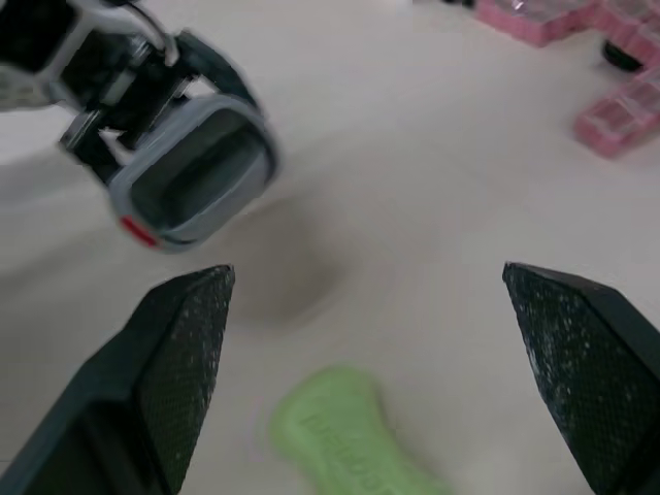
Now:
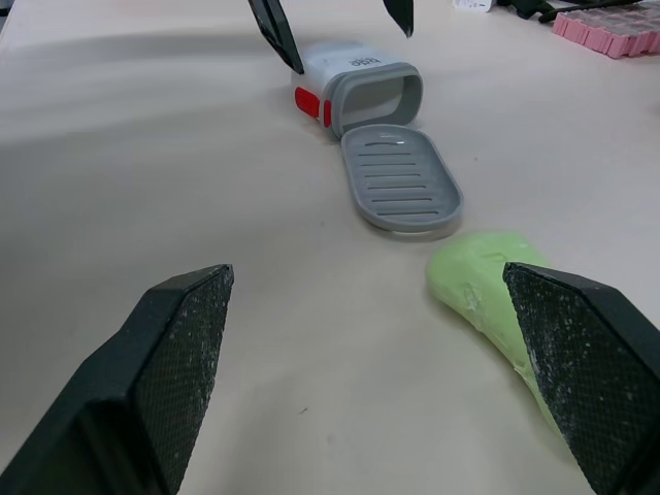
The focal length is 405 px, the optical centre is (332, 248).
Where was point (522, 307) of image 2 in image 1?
on the gripper
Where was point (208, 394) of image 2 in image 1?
on the gripper
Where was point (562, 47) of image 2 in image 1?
[483, 42]
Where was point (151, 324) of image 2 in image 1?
on the gripper
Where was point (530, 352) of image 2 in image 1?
on the gripper
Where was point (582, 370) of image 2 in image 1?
on the gripper
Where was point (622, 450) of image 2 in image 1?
on the gripper
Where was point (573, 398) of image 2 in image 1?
on the gripper
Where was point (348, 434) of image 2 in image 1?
out of view
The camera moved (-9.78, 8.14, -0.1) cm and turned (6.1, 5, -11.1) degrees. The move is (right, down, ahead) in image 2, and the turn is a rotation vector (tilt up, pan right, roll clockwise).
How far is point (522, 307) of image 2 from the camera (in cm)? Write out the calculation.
In image 1: it moves with the camera, so can't triangulate
Depth ≈ 9.7 cm
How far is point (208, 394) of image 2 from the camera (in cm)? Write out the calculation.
In image 1: it moves with the camera, so can't triangulate
Depth ≈ 8.5 cm
